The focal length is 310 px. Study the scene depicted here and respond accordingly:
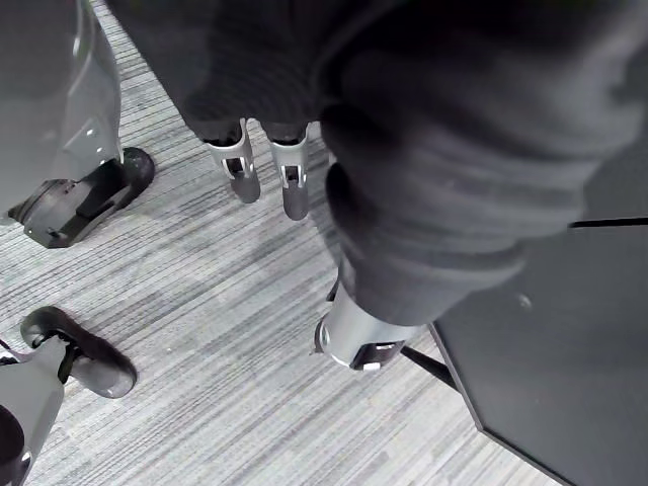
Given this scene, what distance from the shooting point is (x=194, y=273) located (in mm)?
552

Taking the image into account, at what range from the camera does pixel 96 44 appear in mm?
152

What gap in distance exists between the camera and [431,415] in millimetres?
769

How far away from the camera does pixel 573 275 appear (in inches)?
8.71

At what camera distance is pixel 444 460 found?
0.787 meters

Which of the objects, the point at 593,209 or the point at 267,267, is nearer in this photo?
the point at 593,209

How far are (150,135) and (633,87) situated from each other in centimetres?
58.6

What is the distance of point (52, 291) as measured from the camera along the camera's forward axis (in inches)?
19.20

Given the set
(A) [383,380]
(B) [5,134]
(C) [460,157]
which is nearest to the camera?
(C) [460,157]

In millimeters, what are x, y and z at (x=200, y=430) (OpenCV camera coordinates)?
(-252, 340, 593)

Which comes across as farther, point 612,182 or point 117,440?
point 117,440

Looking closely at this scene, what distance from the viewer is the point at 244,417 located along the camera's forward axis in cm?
60.6

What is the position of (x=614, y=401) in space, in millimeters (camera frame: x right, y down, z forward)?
(226, 117, 241)

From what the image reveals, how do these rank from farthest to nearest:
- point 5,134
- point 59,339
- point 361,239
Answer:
point 59,339 > point 5,134 > point 361,239

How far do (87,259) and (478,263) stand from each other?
0.604m

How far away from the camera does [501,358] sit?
335 millimetres

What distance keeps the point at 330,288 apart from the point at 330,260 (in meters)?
0.058

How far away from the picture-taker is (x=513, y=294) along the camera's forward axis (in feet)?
0.906

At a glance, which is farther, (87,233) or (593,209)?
(87,233)

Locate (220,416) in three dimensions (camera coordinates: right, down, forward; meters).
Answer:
(-0.216, 0.313, 0.594)

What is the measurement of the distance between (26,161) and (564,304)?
0.356m

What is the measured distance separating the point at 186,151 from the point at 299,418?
56.7 centimetres
